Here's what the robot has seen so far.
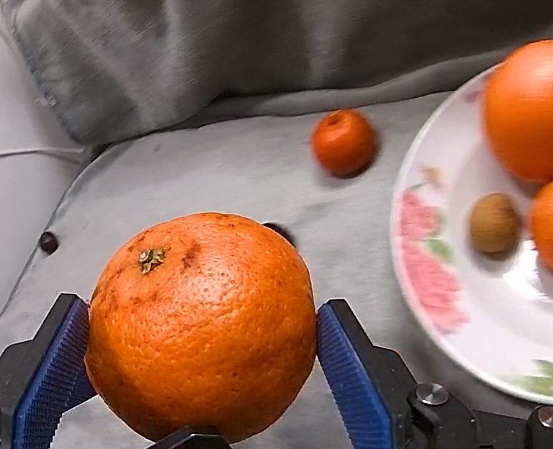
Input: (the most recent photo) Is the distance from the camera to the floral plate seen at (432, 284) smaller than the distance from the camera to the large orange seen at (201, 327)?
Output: no
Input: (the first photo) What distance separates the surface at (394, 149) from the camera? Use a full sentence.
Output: Measured from the camera, the surface at (394, 149) is 26.5 cm away.
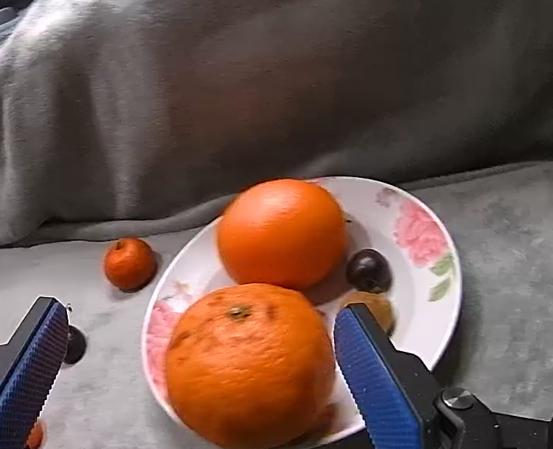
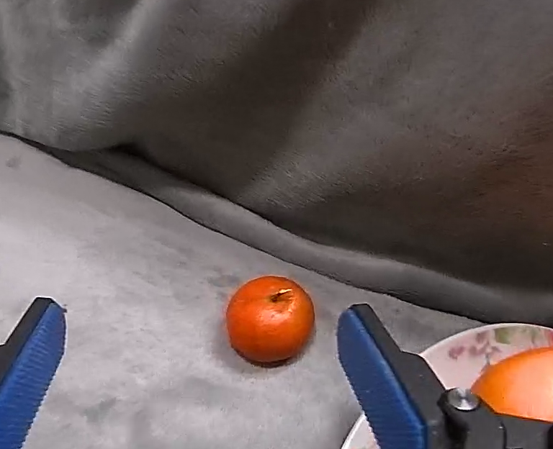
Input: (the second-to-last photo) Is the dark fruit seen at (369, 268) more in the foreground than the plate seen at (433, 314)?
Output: no
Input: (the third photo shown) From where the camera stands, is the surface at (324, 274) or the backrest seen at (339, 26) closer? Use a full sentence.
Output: Depth-wise, of the surface at (324, 274) and the backrest seen at (339, 26), the nearer is the backrest seen at (339, 26).
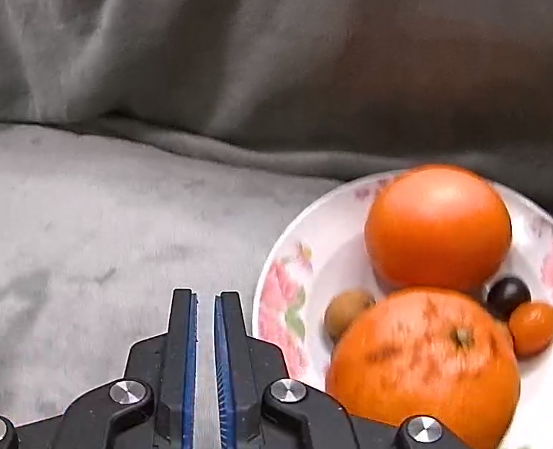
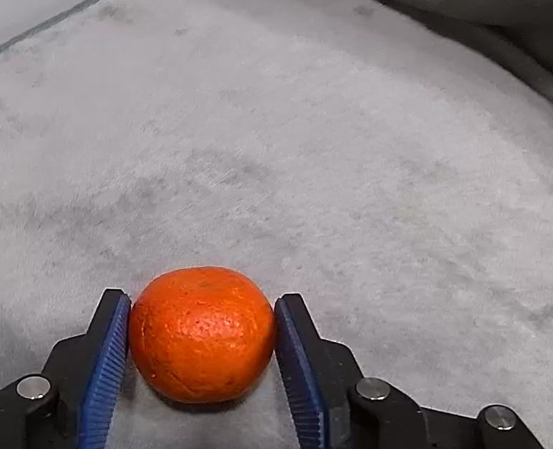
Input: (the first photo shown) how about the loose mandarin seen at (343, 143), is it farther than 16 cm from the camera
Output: yes
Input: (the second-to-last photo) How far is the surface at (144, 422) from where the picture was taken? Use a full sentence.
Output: The z-distance from the camera to the surface at (144, 422) is 7.0 cm.
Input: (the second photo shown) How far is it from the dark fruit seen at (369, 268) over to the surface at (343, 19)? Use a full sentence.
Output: Taking depth into account, the dark fruit seen at (369, 268) and the surface at (343, 19) are 14.1 cm apart.
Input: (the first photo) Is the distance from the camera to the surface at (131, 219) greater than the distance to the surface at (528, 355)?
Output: yes
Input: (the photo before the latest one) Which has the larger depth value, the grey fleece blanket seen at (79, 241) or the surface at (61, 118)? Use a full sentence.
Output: Between the grey fleece blanket seen at (79, 241) and the surface at (61, 118), the one lying at greater depth is the surface at (61, 118).
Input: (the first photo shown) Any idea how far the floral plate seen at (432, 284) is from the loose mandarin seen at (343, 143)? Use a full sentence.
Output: Measured in 3D, the distance from the floral plate seen at (432, 284) to the loose mandarin seen at (343, 143) is 11.0 cm.
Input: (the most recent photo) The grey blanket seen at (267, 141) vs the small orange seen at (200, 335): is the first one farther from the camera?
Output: yes
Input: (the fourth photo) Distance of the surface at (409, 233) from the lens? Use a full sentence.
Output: The estimated depth of the surface at (409, 233) from the camera is 19.7 cm.
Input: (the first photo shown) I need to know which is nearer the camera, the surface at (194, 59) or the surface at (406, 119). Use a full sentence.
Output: Depth-wise, of the surface at (194, 59) and the surface at (406, 119), the nearer is the surface at (406, 119).
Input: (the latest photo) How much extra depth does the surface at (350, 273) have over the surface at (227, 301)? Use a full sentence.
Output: Depth-wise, the surface at (350, 273) exceeds the surface at (227, 301) by 4.2 cm.
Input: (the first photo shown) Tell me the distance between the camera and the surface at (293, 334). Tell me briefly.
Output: The depth of the surface at (293, 334) is 11.1 cm.
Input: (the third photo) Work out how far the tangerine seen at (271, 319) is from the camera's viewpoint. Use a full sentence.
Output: The camera is separated from the tangerine seen at (271, 319) by 19.0 cm.
